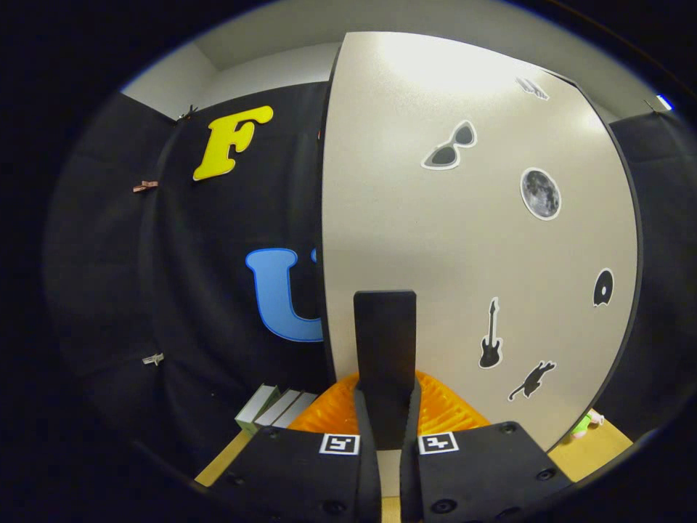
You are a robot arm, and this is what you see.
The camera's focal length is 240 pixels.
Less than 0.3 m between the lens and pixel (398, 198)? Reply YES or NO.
YES.
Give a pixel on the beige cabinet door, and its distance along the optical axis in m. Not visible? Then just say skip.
(428, 240), 0.14 m
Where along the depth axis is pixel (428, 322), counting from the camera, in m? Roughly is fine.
Estimated at 0.14 m.
